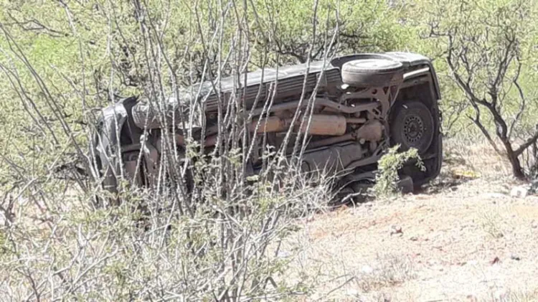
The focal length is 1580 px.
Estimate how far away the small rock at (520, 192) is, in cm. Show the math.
Edges: (510, 190), (527, 193)
Real size: about 28.4 cm
Apparent size = sqrt((527 - 510)^2 + (193 - 190)^2) = 17 px
Distance from the camera = focal length * real size / apparent size = 1580 * 28.4 / 17 = 2639.5 cm
